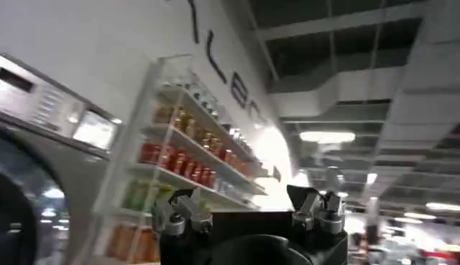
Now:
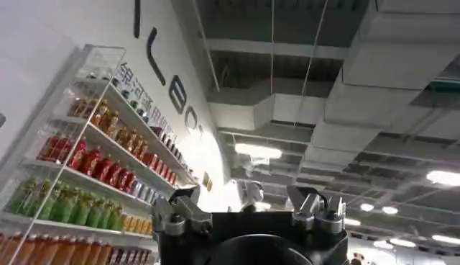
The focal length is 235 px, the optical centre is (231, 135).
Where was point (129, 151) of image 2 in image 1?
[206, 149]
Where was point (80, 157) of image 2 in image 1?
[168, 158]
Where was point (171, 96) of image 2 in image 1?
[233, 93]
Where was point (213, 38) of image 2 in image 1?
[265, 28]
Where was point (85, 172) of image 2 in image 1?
[174, 171]
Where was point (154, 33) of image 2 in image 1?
[211, 35]
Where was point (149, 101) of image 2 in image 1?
[215, 101]
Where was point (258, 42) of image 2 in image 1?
[314, 21]
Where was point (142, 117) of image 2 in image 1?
[212, 116]
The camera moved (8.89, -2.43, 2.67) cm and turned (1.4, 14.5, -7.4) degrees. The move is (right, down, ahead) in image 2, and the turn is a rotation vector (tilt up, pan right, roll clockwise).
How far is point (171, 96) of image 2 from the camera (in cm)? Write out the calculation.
Match in image 1: (233, 93)
Lens distortion: small
With the camera's turn undone = (233, 93) rotated by (-1.4, -14.5, 7.4) degrees = (178, 95)
Parallax in x = 178 - 171 = 7 px, too small to triangulate
Estimated depth ≈ 297.0 cm
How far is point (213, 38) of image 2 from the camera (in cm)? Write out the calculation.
Match in image 1: (265, 28)
Lens distortion: small
With the camera's turn undone = (265, 28) rotated by (-1.4, -14.5, 7.4) degrees = (218, 37)
Parallax in x = 218 - 213 = 5 px, too small to triangulate
Estimated depth ≈ 327.4 cm
